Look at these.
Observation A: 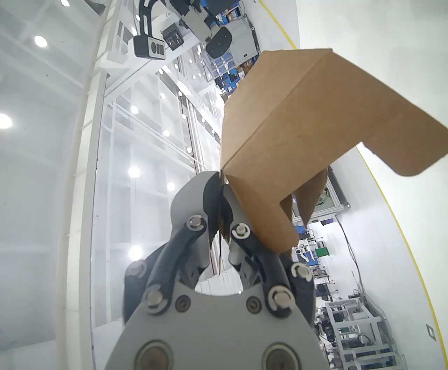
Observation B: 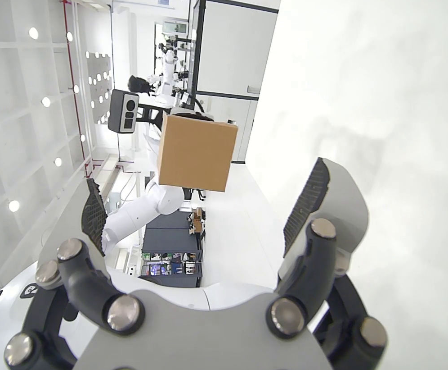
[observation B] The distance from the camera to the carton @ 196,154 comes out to 0.25 meters.
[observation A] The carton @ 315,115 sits 0.08 meters from the camera.
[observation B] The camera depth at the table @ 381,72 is 0.31 meters.
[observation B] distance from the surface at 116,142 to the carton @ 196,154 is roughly 7.46 meters
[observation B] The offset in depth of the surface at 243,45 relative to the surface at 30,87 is -3.70 meters.
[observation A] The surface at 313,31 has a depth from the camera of 0.39 meters.
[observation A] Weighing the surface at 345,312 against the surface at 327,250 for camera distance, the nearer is the surface at 345,312.
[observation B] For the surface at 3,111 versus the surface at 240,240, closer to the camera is the surface at 240,240.
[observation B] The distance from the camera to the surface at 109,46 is 5.85 meters.
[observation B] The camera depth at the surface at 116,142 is 6.71 meters.
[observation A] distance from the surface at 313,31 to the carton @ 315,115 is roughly 0.52 meters
